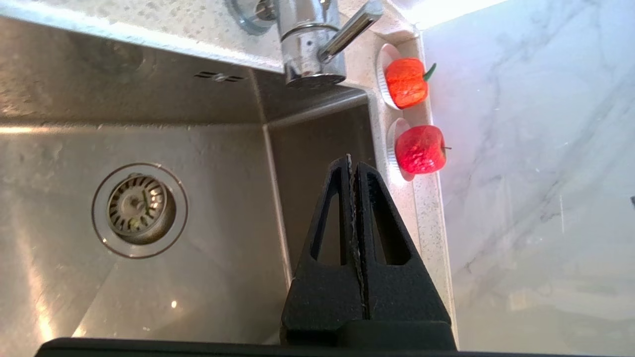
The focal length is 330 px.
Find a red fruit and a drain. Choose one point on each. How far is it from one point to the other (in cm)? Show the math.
Red fruit: at (419, 145), depth ≈ 49.0 cm
Drain: at (140, 204), depth ≈ 40.2 cm
Offset in the image plane ≈ 38.1 cm
Depth offset = 49.0 − 40.2 = 8.8 cm
Distance = √(offset in the image plane² + depth offset²) = √(38.1² + 8.8²) = 39.1 cm
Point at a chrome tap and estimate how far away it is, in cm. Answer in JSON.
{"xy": [314, 38], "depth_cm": 23.2}
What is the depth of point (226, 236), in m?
0.508
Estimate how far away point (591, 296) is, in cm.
47.5
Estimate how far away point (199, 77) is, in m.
0.286
